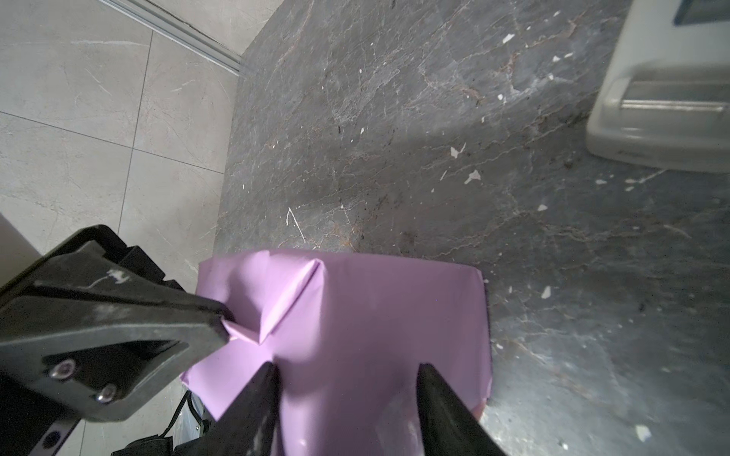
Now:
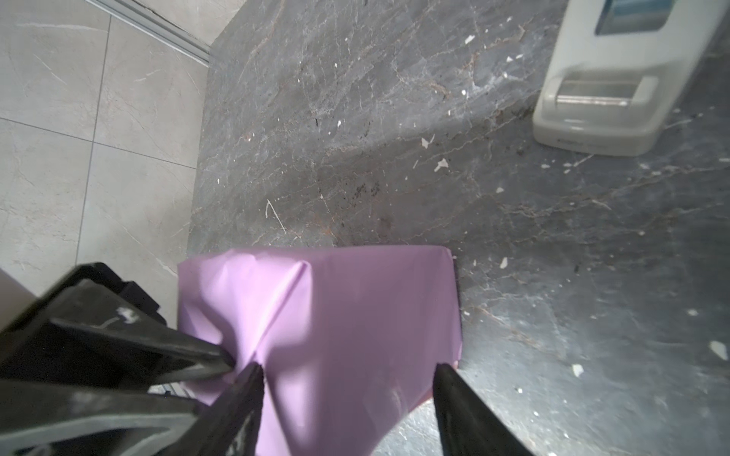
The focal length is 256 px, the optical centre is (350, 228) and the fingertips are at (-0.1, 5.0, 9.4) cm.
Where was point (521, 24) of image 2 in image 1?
[571, 18]
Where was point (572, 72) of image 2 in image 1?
[643, 71]
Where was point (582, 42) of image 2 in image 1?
[656, 34]
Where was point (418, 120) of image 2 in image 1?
[447, 127]
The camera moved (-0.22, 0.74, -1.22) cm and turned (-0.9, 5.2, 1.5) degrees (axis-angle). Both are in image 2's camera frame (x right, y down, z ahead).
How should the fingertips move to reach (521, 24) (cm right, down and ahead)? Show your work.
In image 1: (571, 18)
Lens distortion: small
With the camera's turn undone = (571, 18) rotated by (0.9, -5.2, -1.5) degrees = (531, 21)
Parallax in x = 531 − 521 = 10 px
Pixels from centre = 531 − 350 = 181 px
Depth = (focal length × move right − pixels from centre × move ahead) ÷ parallax = (256 × (-0.22) − 181 × (-1.22)) ÷ 10 = (-56.32 − (-220.82)) ÷ 10 = 164.5 ÷ 10 = 16.4 cm
Right of the camera ≈ 11.0 cm
Down from the camera ≈ -12.3 cm
Offset = (right, down, depth) − fingertips = (11.0, -12.3, 16.4) − (-0.1, 5.0, 9.4) = (11.1, -17.3, 7.0) cm
Is that point where the fingertips would close? no
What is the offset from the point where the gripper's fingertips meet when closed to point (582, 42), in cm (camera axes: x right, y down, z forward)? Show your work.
In image 1: (656, 34)
Lens distortion: small
With the camera's turn undone = (656, 34) rotated by (0.9, -5.2, -1.5) degrees = (603, 39)
Parallax in x = 603 − 582 = 21 px
Pixels from centre = 603 − 350 = 253 px
Depth = (focal length × move right − pixels from centre × move ahead) ÷ parallax = (256 × (-0.22) − 253 × (-1.22)) ÷ 21 = (-56.32 − (-308.66)) ÷ 21 = 252.34 ÷ 21 = 12.0 cm
Right of the camera ≈ 10.9 cm
Down from the camera ≈ -8.2 cm
Offset = (right, down, depth) − fingertips = (10.9, -8.2, 12.0) − (-0.1, 5.0, 9.4) = (11.0, -13.2, 2.6) cm
Is that point where the fingertips would close? no
